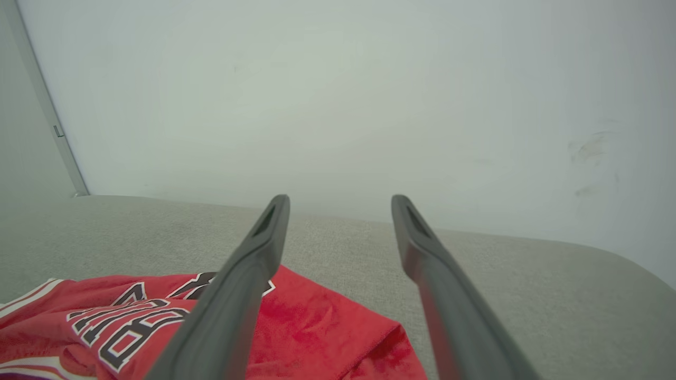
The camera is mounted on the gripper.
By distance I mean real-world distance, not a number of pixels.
Input: What's the straight distance from the spot at x=249, y=56 over to the spot at x=53, y=50?
Output: Around 62.2 cm
Input: Tell me the distance between the spot at x=598, y=269 and the spot at x=383, y=72.
Output: Around 47.0 cm
Input: The spot at x=53, y=50 or the spot at x=486, y=159: which one is farther away from the camera?
Output: The spot at x=53, y=50
Input: Camera-to-spot at x=598, y=269 range?
Output: Around 32.8 cm
Input: Depth reading at the spot at x=301, y=69?
Output: Around 54.8 cm
Input: The spot at x=249, y=56 is further than the spot at x=140, y=250 by how much?
Output: Around 21.4 cm
